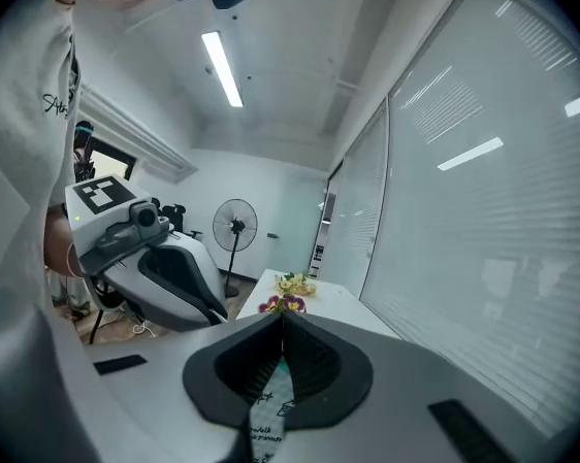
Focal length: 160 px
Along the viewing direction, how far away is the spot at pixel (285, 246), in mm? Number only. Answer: 2842
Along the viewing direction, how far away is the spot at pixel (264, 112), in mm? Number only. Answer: 2703
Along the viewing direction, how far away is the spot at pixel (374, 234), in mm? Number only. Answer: 899
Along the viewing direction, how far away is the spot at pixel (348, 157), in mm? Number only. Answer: 1889
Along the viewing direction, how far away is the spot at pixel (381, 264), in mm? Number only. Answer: 777
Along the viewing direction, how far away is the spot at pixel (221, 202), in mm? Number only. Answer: 2845
